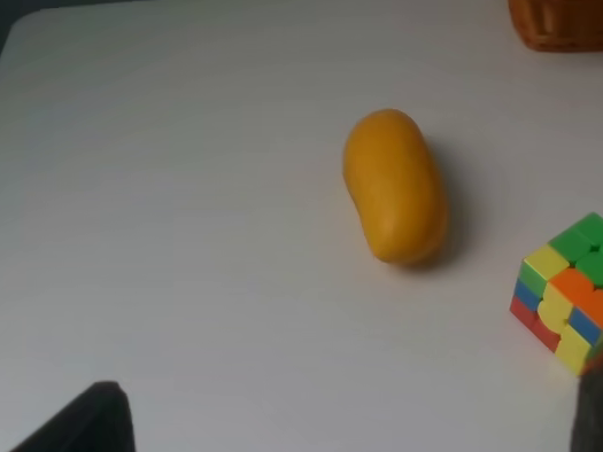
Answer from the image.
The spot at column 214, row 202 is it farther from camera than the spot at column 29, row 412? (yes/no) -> yes
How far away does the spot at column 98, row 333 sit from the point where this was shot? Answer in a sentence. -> Along the camera's viewing axis, the spot at column 98, row 333 is 44.9 cm out.
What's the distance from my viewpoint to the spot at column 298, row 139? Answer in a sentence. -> From the lens, the spot at column 298, row 139 is about 54.3 cm away.
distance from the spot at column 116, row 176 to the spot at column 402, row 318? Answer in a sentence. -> The spot at column 116, row 176 and the spot at column 402, row 318 sit about 24.5 cm from each other.
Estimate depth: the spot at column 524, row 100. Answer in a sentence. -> The depth at the spot at column 524, row 100 is 55.0 cm.
